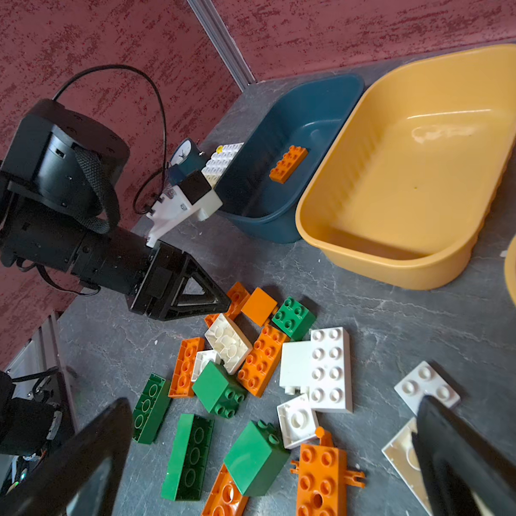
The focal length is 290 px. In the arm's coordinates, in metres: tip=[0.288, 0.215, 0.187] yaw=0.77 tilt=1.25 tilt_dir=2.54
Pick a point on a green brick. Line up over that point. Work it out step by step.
Green brick: pixel (258, 456)
Where the gripper would land: (394, 480)
Gap right in the image ≈ -0.094 m
Gap up in the image ≈ 0.015 m
Image right, in the arm's axes = (cos(yaw), sin(yaw)) = (cos(0.77), sin(0.77)) = (0.718, 0.696)
Image up, in the arm's axes = (-sin(yaw), cos(yaw)) = (-0.696, 0.718)
Move = gap right × image right + gap up × image up = -0.094 × (0.718, 0.696) + 0.015 × (-0.696, 0.718) = (-0.078, -0.055) m
Target = tip + move = (0.288, 0.215) + (-0.078, -0.055) = (0.210, 0.160) m
Distance to move = √((-0.078)² + (-0.055)²) = 0.095 m
Lined up to begin with (within 0.02 m)? 0.095 ≥ 0.02, so no
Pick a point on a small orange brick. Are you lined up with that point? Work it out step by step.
Small orange brick: pixel (281, 173)
Where the gripper would land: (394, 480)
Gap right in the image ≈ -0.066 m
Gap up in the image ≈ 0.359 m
Image right, in the arm's axes = (cos(yaw), sin(yaw)) = (cos(0.77), sin(0.77)) = (0.718, 0.696)
Image up, in the arm's axes = (-sin(yaw), cos(yaw)) = (-0.696, 0.718)
Move = gap right × image right + gap up × image up = -0.066 × (0.718, 0.696) + 0.359 × (-0.696, 0.718) = (-0.297, 0.212) m
Target = tip + move = (0.288, 0.215) + (-0.297, 0.212) = (-0.009, 0.427) m
Distance to move = √((-0.297)² + 0.212²) = 0.365 m
Lined up (within 0.02 m)? 0.365 ≥ 0.02, so no
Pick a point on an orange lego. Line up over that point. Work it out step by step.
Orange lego: pixel (192, 345)
Where the gripper would land: (394, 480)
Gap right in the image ≈ -0.211 m
Gap up in the image ≈ 0.137 m
Image right, in the arm's axes = (cos(yaw), sin(yaw)) = (cos(0.77), sin(0.77)) = (0.718, 0.696)
Image up, in the arm's axes = (-sin(yaw), cos(yaw)) = (-0.696, 0.718)
Move = gap right × image right + gap up × image up = -0.211 × (0.718, 0.696) + 0.137 × (-0.696, 0.718) = (-0.247, -0.048) m
Target = tip + move = (0.288, 0.215) + (-0.247, -0.048) = (0.041, 0.167) m
Distance to move = √((-0.247)² + (-0.048)²) = 0.252 m
Lined up to begin with (within 0.02 m)? 0.252 ≥ 0.02, so no
